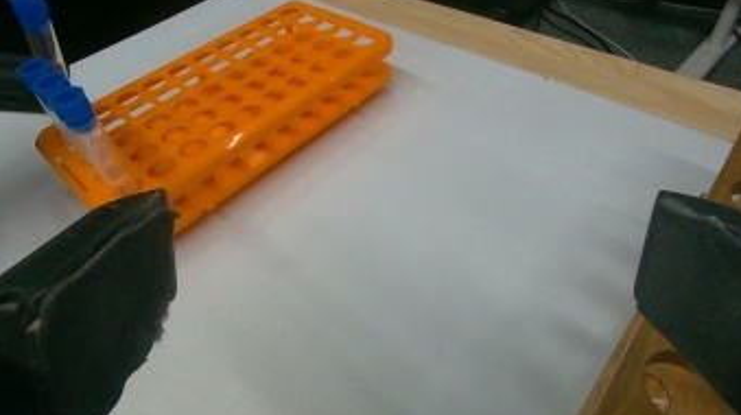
Assuming grippers parked at each side edge of the image and the closer one picks things up, will the left gripper pick up the blue-capped tube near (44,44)?
yes

Compared with panning left, does panning the camera right carry more or less chance of the blue-capped tube blocking the middle of the view?
less

